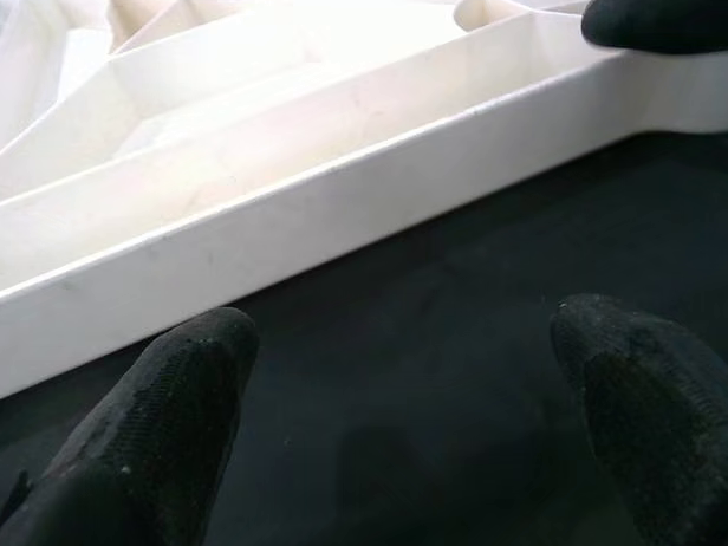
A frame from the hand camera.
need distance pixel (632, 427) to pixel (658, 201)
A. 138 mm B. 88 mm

A

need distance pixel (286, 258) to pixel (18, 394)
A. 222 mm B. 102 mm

B

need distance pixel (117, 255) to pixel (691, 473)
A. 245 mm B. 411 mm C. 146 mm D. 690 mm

C

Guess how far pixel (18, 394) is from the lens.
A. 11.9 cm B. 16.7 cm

B

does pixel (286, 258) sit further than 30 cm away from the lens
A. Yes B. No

B

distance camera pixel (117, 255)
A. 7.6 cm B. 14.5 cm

B

